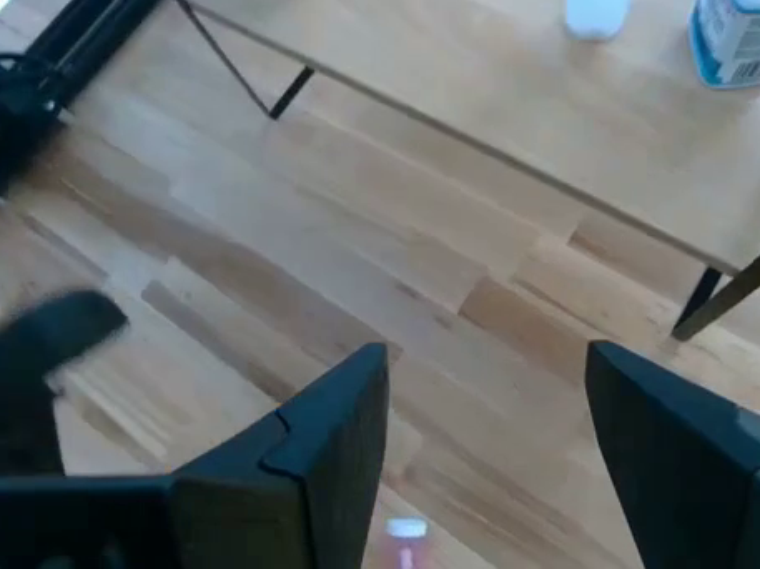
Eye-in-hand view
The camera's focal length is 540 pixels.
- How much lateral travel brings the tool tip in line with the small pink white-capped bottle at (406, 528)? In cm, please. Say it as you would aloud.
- left: four centimetres
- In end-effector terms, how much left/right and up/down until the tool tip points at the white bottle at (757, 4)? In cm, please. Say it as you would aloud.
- right: twelve centimetres, up: eight centimetres
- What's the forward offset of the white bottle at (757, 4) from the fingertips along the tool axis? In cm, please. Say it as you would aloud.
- sixteen centimetres
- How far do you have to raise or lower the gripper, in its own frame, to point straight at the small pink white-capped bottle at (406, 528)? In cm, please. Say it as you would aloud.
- down: twenty-four centimetres
